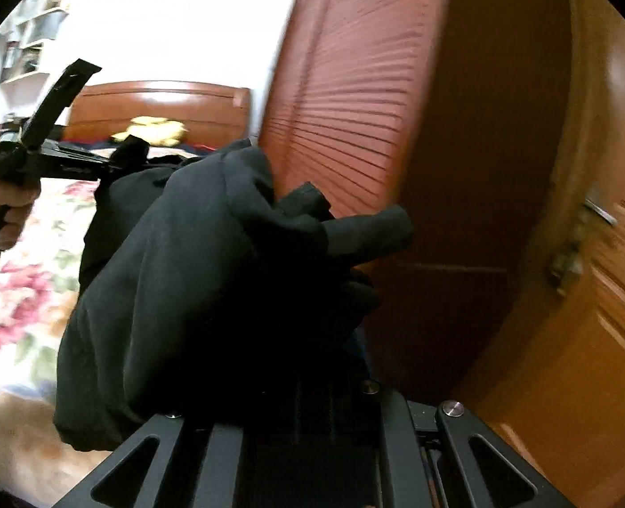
**Question:** What's the camera's distance to point <510, 241>?
**Answer:** 497 mm

**Question:** Can you tell me whether point <189, 133> or point <462, 217> is closer to the camera?
**Answer:** Point <462, 217>

**Question:** In the actual world, point <462, 217> is how far from point <178, 72>?
**Answer:** 1930 mm

